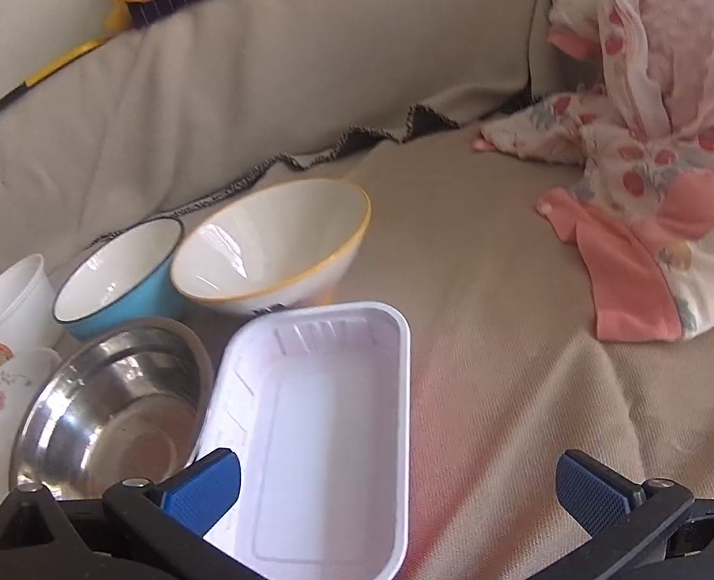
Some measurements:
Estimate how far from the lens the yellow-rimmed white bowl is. Its depth is about 41.0 cm.
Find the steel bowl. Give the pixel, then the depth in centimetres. (111, 412), 32.4 cm
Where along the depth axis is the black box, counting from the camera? The camera can't see the black box from here.
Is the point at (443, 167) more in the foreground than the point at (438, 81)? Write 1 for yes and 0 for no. 1
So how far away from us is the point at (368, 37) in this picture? 59.2 cm.
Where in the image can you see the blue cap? I can't see the blue cap here.
